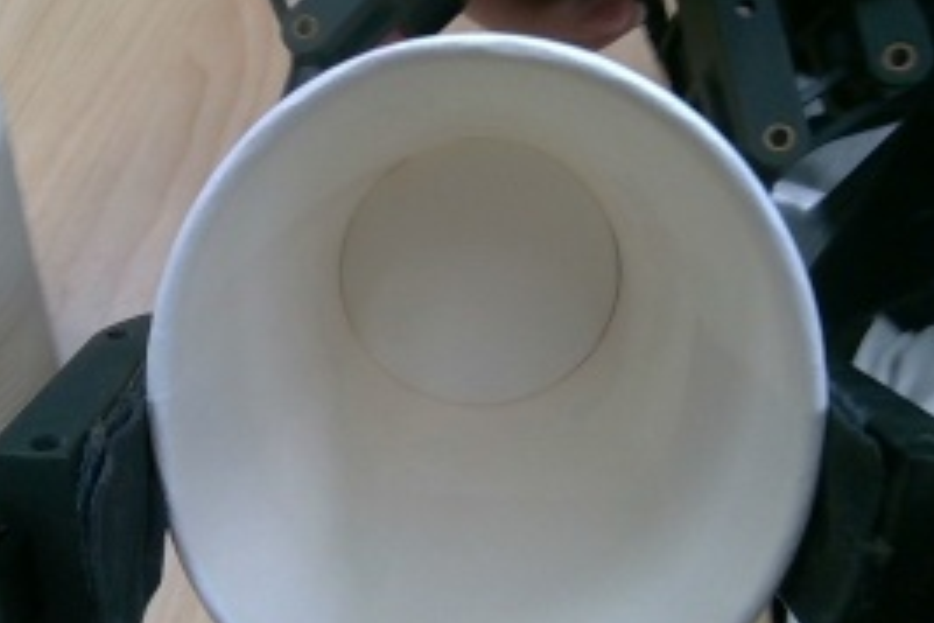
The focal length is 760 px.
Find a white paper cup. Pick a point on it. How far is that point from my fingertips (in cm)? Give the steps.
Where the fingertips would meet: at (431, 364), depth ≈ 11.2 cm
White paper cup: at (491, 390), depth ≈ 13.8 cm
Ahead = object depth − fingertip depth = 13.8 − 11.2 = 2.6 cm
Right of the fingertips ≈ 1.3 cm
Down from the fingertips ≈ 0.5 cm
Distance = √(ahead² + right² + down²) = √(2.6² + 1.3² + 0.5²) = 2.9 cm
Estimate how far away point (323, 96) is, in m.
0.077
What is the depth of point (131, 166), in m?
0.295
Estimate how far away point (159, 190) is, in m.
0.291
